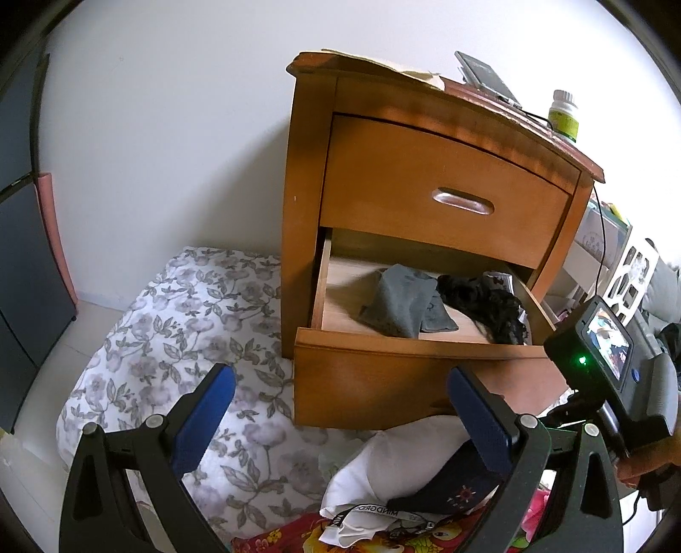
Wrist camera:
Is it the grey underwear at <400, 306> or the grey floral quilt at <170, 340> that's closer to the camera?
Answer: The grey underwear.
depth from camera for the spot at pixel <311, 133>
(Unit: centimetres)
Answer: About 25.4 cm.
distance the spot at pixel <311, 133> and the grey floral quilt at <170, 340>
(Unit: centimetres)
Answer: About 47.1 cm.
Is the distance from the camera to the white garment at <396, 460> smaller than the distance from the camera to the spot at pixel <268, 138>? Answer yes or no.
Answer: Yes.
